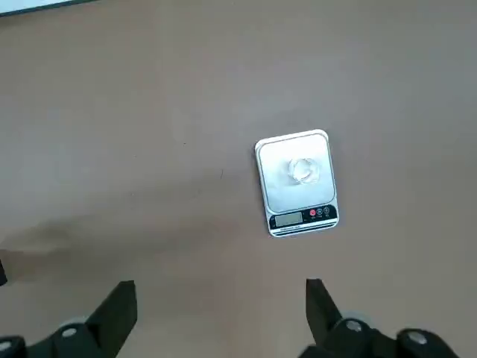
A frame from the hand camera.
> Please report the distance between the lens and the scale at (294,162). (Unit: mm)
561 mm
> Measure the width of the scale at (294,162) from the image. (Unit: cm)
14.2 cm
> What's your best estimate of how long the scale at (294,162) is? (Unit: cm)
20.1 cm
